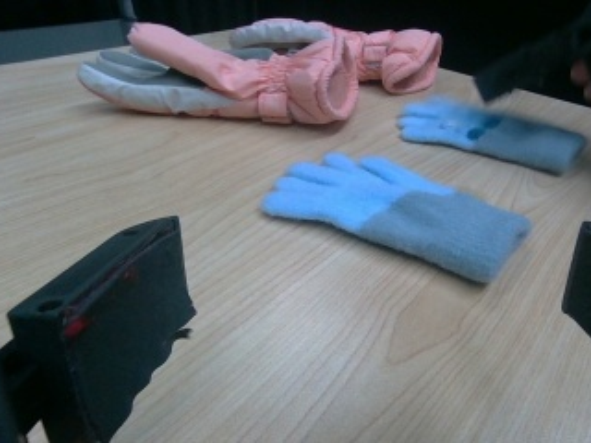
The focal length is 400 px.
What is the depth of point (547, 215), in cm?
23.4
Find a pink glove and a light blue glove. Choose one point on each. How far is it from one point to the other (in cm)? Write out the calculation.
Pink glove: at (298, 87), depth: about 27.9 cm
Light blue glove: at (410, 215), depth: about 19.8 cm
Gap across the image: about 11.0 cm
Depth gap = 27.9 - 19.8 = 8.1 cm
Distance = sqrt(gap across the image^2 + depth gap^2) = sqrt(11.0^2 + 8.1^2) = 13.7 cm
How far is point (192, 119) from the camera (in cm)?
31.3
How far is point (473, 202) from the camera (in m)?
0.213
